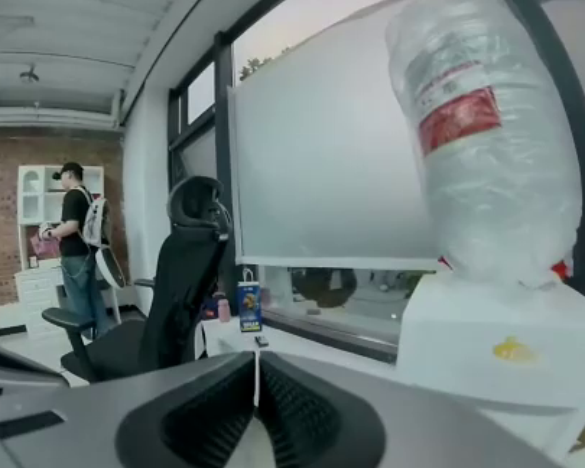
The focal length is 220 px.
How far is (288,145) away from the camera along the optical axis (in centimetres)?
115.2

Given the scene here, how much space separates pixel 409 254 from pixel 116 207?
3073 mm

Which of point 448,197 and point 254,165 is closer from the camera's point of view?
point 448,197

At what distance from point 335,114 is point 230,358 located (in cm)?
110.0

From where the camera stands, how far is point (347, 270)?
1.066m

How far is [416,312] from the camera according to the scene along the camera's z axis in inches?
10.77

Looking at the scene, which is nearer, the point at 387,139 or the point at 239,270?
the point at 387,139

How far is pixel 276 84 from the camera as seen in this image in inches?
45.63

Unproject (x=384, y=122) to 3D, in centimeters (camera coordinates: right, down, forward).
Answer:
(39.3, -46.2, 84.3)

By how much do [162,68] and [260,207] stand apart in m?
1.784

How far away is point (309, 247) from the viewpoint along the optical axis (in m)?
1.124

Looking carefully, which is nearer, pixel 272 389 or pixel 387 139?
pixel 272 389

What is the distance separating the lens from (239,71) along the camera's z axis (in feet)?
4.568

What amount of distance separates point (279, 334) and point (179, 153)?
6.212 ft

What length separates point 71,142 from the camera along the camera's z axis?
177.1 centimetres

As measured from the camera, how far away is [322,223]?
3.504 ft

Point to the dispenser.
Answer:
(506, 347)

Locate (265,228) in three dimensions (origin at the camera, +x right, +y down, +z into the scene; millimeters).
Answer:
(-165, -31, 1312)
